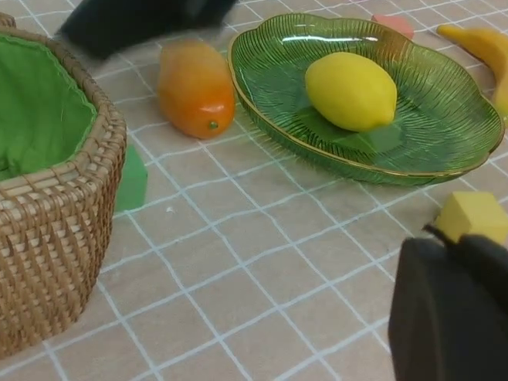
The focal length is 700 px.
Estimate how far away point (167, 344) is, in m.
0.441
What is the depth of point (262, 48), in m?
0.715
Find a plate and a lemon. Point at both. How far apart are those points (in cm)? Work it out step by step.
Plate: pixel (441, 138), depth ≈ 64.4 cm
Lemon: pixel (352, 92), depth ≈ 62.7 cm
Gap across the image ≈ 9.6 cm
Depth gap = 64.4 - 62.7 = 1.7 cm
Distance = √(gap across the image² + depth gap²) = √(9.6² + 1.7²) = 9.7 cm
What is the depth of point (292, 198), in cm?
57.2
